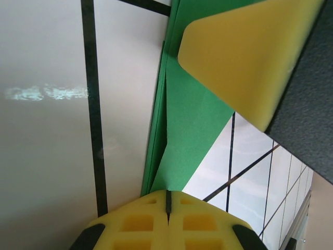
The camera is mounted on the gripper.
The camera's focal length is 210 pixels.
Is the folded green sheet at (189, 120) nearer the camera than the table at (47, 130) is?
no
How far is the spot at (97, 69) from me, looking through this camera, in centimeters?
About 6.4 cm from the camera.
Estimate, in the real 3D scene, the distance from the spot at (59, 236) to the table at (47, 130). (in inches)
Best guess: 1.3 in.
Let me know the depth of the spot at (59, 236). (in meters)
The spot at (59, 236) sits about 0.063 m away.
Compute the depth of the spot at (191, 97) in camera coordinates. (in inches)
Around 3.8 in.
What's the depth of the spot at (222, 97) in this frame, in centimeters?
Estimated at 6.2 cm.
